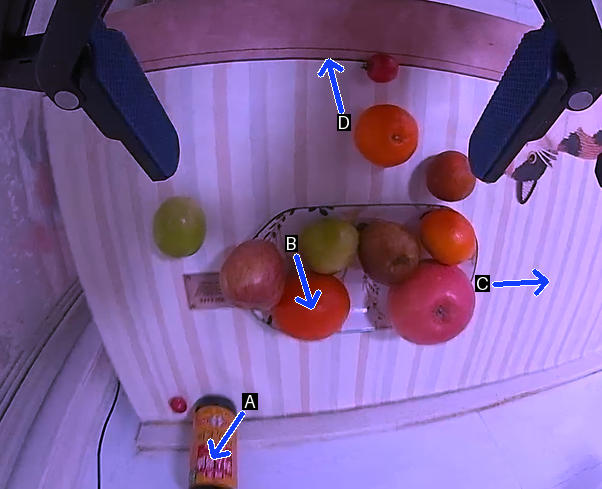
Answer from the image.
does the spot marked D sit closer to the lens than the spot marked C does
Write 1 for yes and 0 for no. 1
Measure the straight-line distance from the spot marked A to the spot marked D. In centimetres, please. approx. 46 cm
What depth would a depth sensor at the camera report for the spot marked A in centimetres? approx. 38 cm
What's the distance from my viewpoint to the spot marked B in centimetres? approx. 35 cm
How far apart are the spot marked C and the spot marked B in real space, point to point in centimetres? approx. 38 cm
